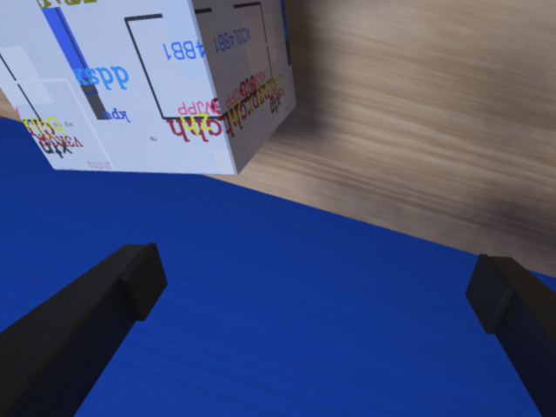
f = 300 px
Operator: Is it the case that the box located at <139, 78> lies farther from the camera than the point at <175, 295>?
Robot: No
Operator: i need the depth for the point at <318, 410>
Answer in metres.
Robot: 0.354 metres
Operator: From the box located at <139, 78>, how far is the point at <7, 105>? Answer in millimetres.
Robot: 225 millimetres
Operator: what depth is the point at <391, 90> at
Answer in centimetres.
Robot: 16.1 centimetres
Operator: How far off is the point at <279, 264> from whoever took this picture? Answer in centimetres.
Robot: 51.9 centimetres
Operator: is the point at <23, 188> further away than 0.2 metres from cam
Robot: Yes
